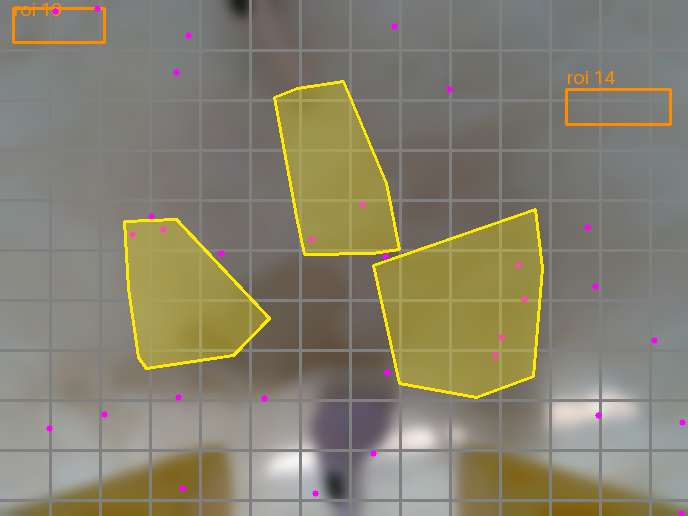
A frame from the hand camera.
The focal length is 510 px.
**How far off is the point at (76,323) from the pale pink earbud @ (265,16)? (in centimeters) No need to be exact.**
8 centimetres

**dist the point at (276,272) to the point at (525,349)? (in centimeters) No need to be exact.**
5 centimetres

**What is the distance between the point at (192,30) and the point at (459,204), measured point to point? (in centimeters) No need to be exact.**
6 centimetres

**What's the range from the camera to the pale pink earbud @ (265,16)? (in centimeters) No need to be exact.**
9 centimetres

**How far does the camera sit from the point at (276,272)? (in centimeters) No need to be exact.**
11 centimetres

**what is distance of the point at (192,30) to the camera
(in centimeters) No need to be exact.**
10 centimetres

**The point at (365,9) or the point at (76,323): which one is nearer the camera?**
the point at (365,9)

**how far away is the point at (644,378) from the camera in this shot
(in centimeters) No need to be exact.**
10 centimetres

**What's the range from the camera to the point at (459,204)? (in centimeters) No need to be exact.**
10 centimetres

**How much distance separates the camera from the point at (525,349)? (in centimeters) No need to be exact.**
10 centimetres

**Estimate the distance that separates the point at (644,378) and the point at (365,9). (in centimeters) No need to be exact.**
9 centimetres

